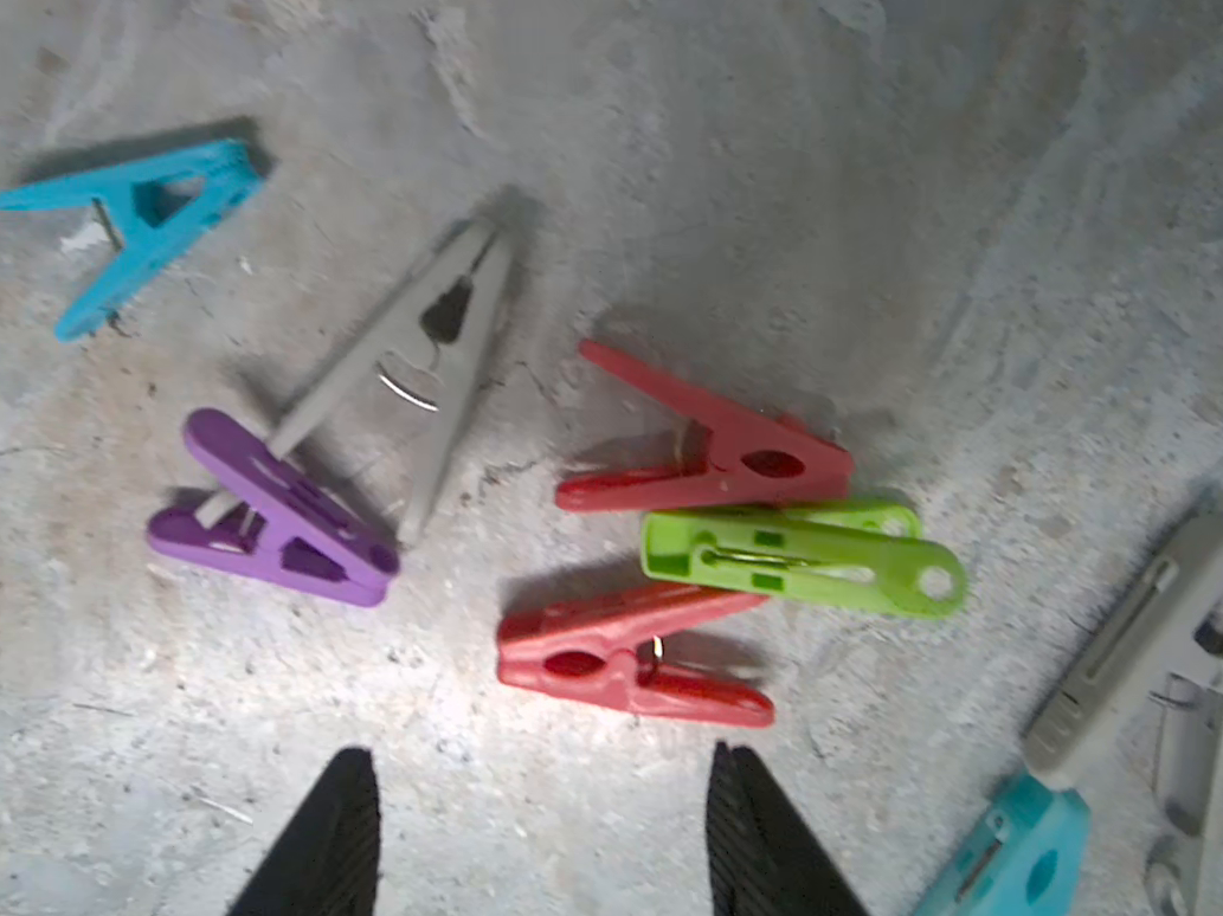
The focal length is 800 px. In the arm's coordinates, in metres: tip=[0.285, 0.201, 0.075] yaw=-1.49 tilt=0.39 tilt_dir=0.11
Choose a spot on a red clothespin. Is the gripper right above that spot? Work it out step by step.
Red clothespin: at (628, 659)
Where the gripper would land: (526, 573)
Offset right in the image ≈ 0.020 m
Offset up in the image ≈ -0.012 m
Image right, in the arm's axes = (cos(yaw), sin(yaw)) = (cos(-1.49), sin(-1.49)) = (0.081, -0.997)
Image up, in the arm's axes = (-sin(yaw), cos(yaw)) = (0.997, 0.081)
Move = offset right × image right + offset up × image up = 0.020 × (0.081, -0.997) + (-0.012) × (0.997, 0.081) = (-0.010, -0.021) m
Goal = tip + move = (0.285, 0.201) + (-0.010, -0.021) = (0.275, 0.180) m
Distance to move = √((-0.010)² + (-0.021)²) = 0.023 m
Lined up (within 0.02 m)? 0.023 ≥ 0.02, so no
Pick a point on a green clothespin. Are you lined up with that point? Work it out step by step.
Green clothespin: at (799, 559)
Where the gripper would land: (526, 573)
Offset right in the image ≈ 0.050 m
Offset up in the image ≈ 0.010 m
Image right, in the arm's axes = (cos(yaw), sin(yaw)) = (cos(-1.49), sin(-1.49)) = (0.081, -0.997)
Image up, in the arm's axes = (-sin(yaw), cos(yaw)) = (0.997, 0.081)
Move = offset right × image right + offset up × image up = 0.050 × (0.081, -0.997) + 0.010 × (0.997, 0.081) = (0.014, -0.049) m
Goal = tip + move = (0.285, 0.201) + (0.014, -0.049) = (0.299, 0.152) m
Distance to move = √(0.014² + (-0.049)²) = 0.051 m
Lined up (within 0.02 m)? 0.051 ≥ 0.02, so no
